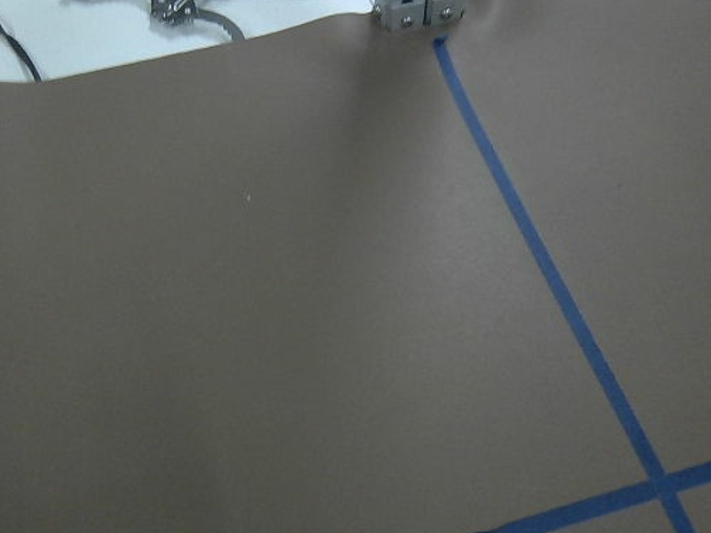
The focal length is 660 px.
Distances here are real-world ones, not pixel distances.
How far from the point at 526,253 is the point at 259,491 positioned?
0.227 m

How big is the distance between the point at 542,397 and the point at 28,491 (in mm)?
295

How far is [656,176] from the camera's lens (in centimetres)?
47.1

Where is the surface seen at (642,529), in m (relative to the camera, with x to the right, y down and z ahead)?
(0.149, 0.137, 0.342)

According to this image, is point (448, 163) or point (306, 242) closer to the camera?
point (306, 242)

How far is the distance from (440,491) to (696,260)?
0.229 m

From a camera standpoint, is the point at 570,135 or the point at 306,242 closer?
the point at 306,242

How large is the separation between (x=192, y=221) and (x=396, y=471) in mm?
223

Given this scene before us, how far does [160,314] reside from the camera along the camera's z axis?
0.419 metres

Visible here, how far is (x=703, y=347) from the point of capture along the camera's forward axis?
0.398 metres

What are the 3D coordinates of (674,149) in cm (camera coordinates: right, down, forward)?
(23.3, -8.6, 48.4)

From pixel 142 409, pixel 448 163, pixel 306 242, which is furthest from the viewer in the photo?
pixel 448 163

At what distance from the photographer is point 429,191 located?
0.469m

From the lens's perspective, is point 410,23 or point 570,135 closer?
point 570,135

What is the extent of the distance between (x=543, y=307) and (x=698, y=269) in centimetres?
10.7

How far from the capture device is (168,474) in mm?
364

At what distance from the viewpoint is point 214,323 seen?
0.415 meters

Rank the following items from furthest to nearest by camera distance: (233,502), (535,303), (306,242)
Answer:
1. (306,242)
2. (535,303)
3. (233,502)

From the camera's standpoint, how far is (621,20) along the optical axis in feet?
1.856

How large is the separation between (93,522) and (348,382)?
15.9 cm

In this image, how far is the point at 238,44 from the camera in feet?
1.840

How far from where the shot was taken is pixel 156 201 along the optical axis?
1.545 ft

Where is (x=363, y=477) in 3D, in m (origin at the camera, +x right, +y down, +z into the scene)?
(0.005, 0.116, 0.360)
